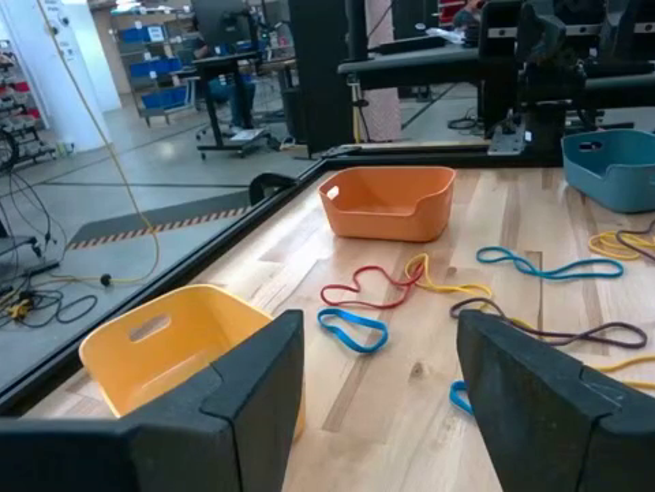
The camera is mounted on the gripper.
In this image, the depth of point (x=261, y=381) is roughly 70mm.
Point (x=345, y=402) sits 302mm from the camera.
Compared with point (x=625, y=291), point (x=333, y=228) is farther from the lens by 178mm.
